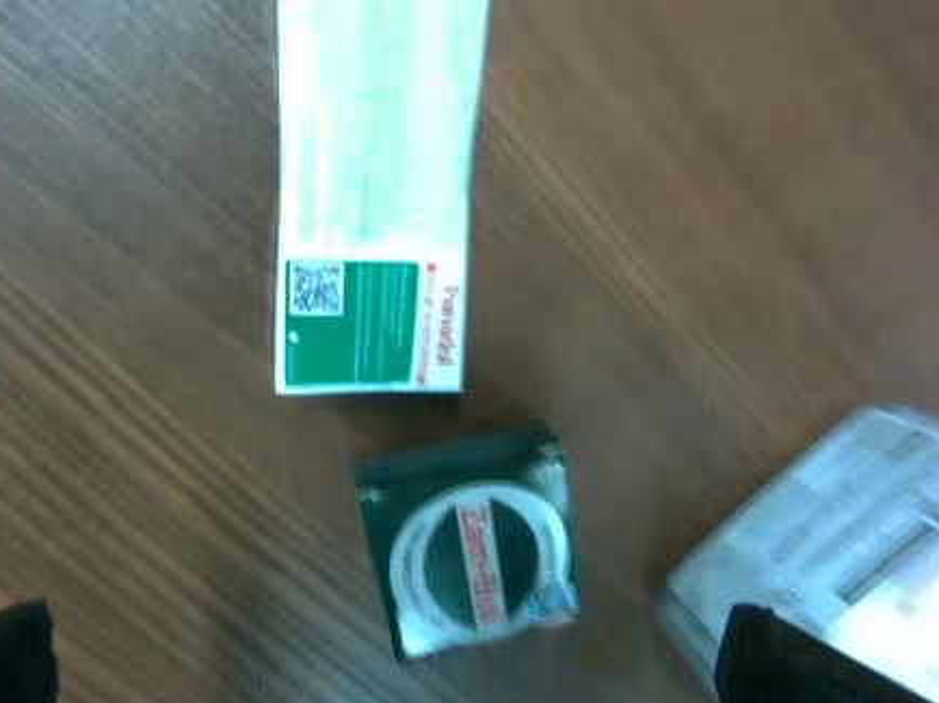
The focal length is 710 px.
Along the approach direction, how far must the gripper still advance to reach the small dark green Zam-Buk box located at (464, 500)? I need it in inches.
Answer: about 3.8 in
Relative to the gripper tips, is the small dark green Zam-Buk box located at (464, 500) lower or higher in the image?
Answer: higher
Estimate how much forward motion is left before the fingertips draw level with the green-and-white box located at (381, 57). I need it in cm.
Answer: about 11.1 cm
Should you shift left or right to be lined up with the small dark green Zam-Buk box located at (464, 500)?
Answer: right
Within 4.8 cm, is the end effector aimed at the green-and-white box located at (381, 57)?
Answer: nope
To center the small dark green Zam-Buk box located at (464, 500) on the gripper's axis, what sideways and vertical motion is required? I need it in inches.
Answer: 0.8 in to the right / 1.8 in down
